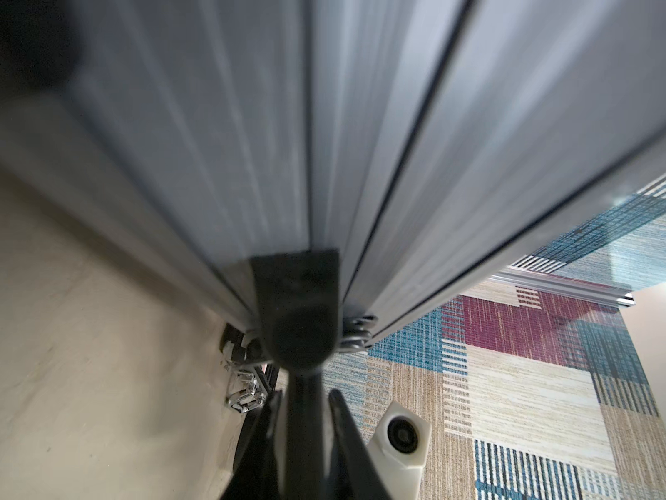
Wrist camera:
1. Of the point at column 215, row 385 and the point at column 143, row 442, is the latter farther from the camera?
No
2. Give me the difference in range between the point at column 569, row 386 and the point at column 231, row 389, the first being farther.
14.6 inches
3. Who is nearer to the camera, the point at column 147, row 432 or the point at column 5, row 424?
The point at column 5, row 424
